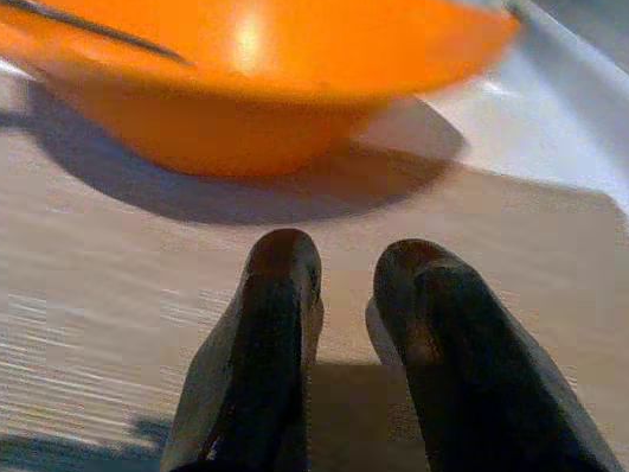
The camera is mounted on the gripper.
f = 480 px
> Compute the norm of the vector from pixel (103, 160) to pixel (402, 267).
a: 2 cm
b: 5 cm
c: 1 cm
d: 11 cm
d
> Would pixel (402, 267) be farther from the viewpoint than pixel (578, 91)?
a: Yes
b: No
b
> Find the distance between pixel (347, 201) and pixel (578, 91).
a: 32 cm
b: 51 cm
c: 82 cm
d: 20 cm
d
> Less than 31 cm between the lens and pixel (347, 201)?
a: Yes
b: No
a
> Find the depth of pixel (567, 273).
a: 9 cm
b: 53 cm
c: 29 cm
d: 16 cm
d
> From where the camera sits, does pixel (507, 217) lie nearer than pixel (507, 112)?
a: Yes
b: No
a
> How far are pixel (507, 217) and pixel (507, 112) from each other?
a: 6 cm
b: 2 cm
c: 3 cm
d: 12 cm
d
